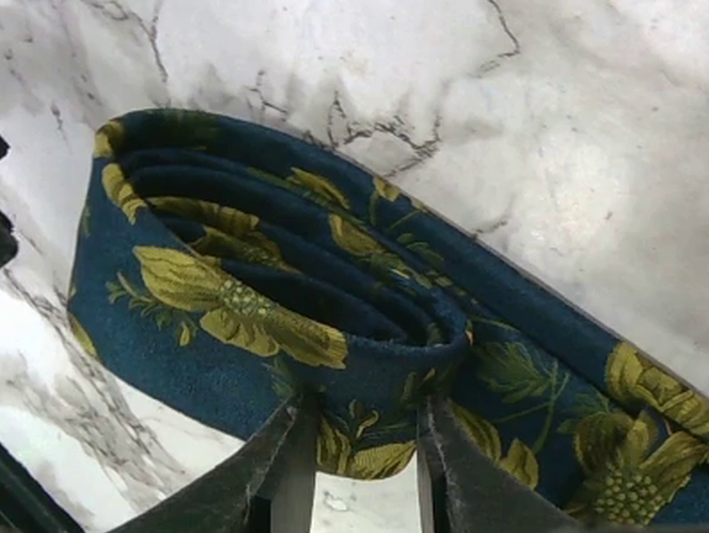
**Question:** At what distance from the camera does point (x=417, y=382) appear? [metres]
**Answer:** Approx. 0.14 m

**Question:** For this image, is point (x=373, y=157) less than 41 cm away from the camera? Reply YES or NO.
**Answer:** YES

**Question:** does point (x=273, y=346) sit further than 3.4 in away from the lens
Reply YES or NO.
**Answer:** YES

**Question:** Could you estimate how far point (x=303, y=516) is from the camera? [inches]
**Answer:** Approx. 5 in

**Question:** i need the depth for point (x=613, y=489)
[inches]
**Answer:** Approx. 5 in

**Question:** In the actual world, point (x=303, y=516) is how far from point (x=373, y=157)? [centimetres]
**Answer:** Approx. 9 cm

